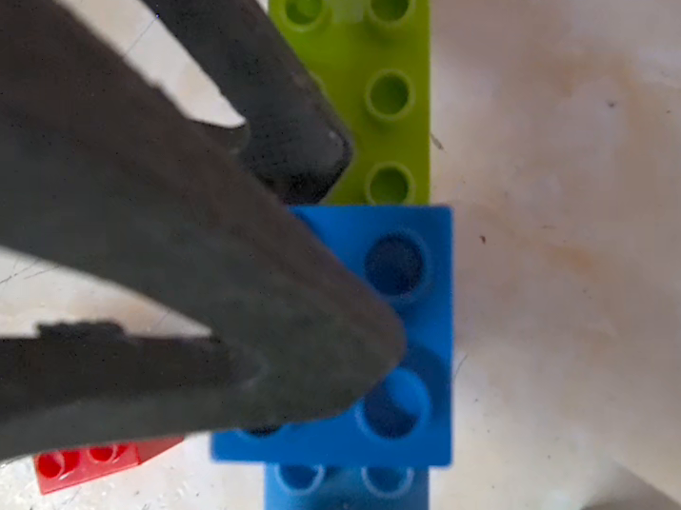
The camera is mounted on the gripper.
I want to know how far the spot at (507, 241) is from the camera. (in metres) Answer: about 0.215 m
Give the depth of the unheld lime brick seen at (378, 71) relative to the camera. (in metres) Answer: about 0.118 m
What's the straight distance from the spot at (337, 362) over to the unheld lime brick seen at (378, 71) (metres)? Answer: about 0.066 m
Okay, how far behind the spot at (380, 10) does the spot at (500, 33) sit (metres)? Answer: about 0.099 m
